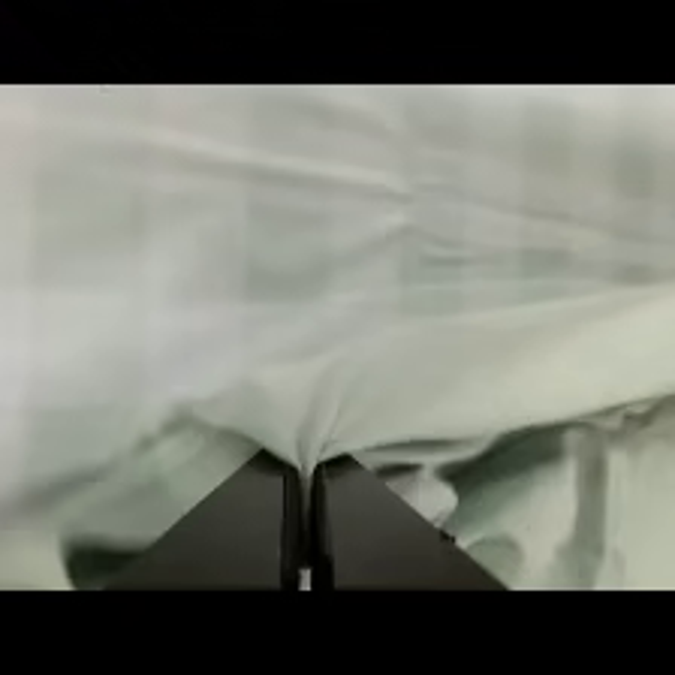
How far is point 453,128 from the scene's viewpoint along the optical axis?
0.35 meters

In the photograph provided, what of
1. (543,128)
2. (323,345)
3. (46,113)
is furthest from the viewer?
(543,128)

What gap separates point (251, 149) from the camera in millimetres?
288

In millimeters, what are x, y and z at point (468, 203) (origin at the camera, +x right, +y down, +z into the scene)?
(75, -71, 354)

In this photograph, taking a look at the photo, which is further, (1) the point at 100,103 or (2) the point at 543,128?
(2) the point at 543,128

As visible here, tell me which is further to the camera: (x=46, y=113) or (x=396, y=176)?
(x=396, y=176)

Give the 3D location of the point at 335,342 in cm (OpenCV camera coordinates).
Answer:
(0.9, -0.3, 31.1)

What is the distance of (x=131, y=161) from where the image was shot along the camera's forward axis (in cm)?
26.1

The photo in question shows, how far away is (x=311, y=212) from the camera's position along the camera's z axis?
30.4 centimetres

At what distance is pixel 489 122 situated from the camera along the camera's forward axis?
0.36 m

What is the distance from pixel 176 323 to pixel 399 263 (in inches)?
4.42

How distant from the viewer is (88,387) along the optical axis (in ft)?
0.83

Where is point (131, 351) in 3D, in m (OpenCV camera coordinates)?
(-0.066, 0.001, 0.260)

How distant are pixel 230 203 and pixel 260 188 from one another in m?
0.01

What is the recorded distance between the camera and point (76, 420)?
250 mm

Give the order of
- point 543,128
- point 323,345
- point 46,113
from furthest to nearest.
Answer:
point 543,128 > point 323,345 > point 46,113

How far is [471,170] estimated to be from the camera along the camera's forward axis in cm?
35.5

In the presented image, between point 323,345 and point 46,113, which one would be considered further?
point 323,345

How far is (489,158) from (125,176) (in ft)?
0.62

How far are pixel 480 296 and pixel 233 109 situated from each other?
0.15 m

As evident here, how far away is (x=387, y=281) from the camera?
0.33 m

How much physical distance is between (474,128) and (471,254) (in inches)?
2.46

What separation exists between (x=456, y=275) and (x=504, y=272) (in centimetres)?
3.4
